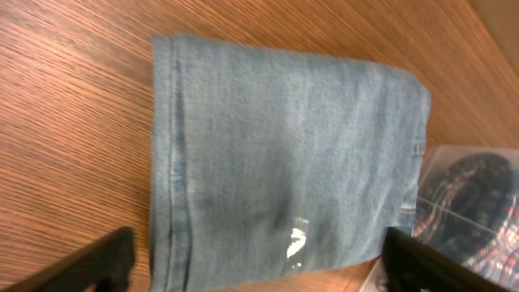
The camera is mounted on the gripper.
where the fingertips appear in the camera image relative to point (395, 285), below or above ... above
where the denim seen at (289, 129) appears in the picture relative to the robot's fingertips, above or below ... above
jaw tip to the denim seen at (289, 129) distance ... 94 millimeters
